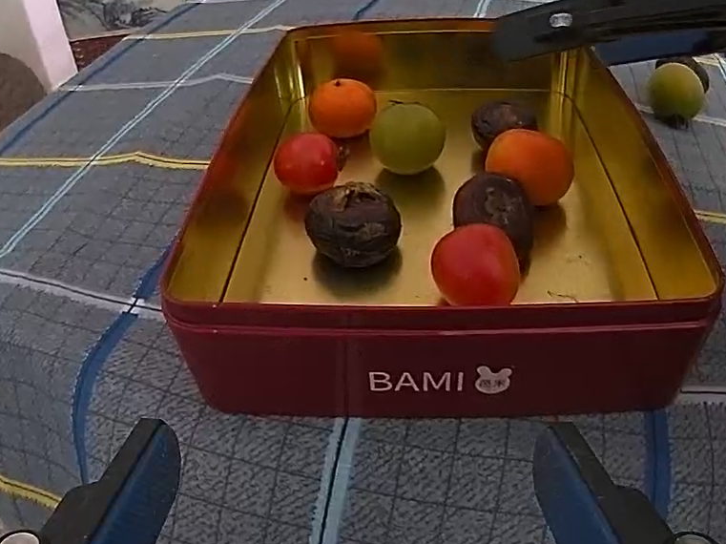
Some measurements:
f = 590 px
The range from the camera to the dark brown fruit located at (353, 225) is 23 centimeters.
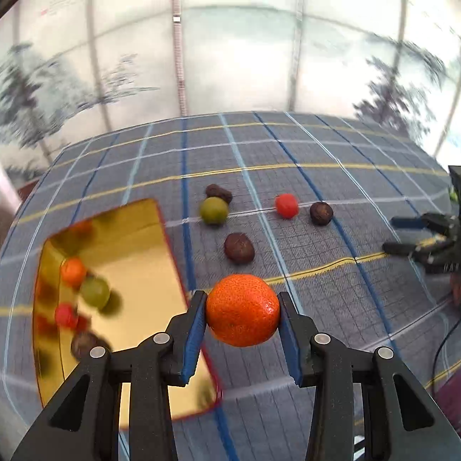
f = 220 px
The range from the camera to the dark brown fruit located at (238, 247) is 24 centimeters.
